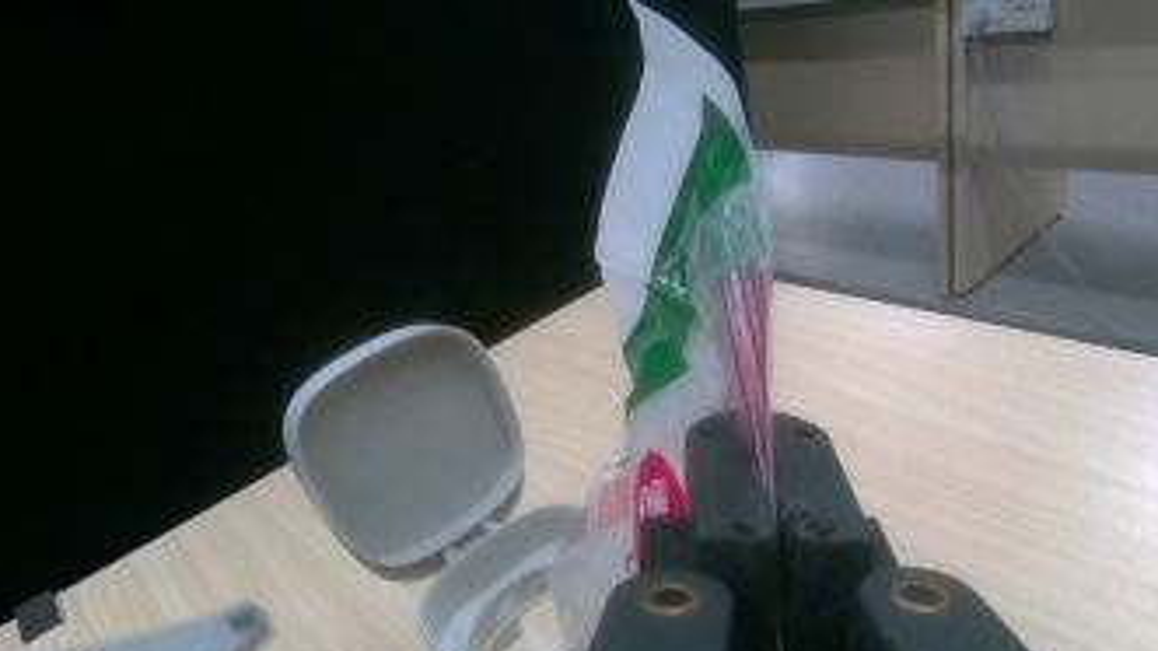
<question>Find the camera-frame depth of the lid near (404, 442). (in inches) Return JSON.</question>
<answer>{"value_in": 10.1}</answer>
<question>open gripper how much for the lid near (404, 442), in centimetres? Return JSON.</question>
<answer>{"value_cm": 7.4}</answer>
